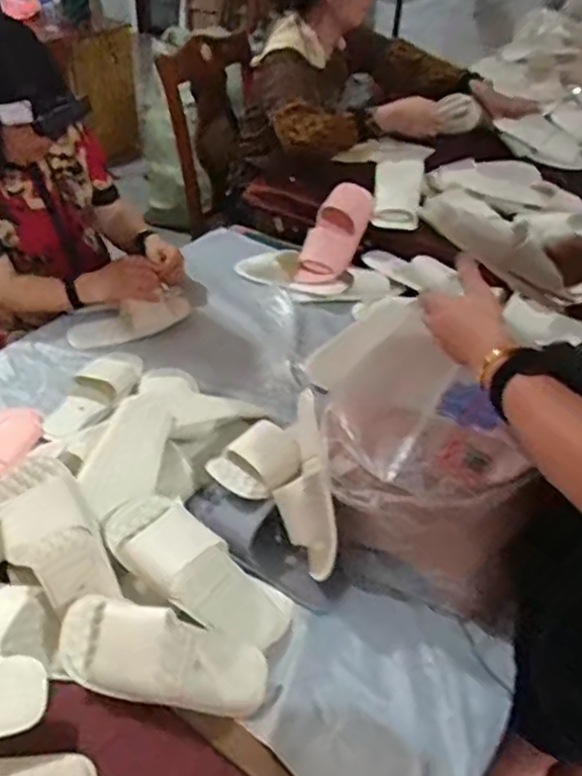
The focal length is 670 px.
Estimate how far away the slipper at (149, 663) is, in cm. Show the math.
Opposite edges: (59, 638), (267, 676)
Physical size across the view ≈ 23.8 cm
Size in the image = sqrt((267 - 59)^2 + (676 - 638)^2) = 211 px
Distance from the camera = focal length * physical size / size in the image = 670 * 23.8 / 211 = 75.6 cm
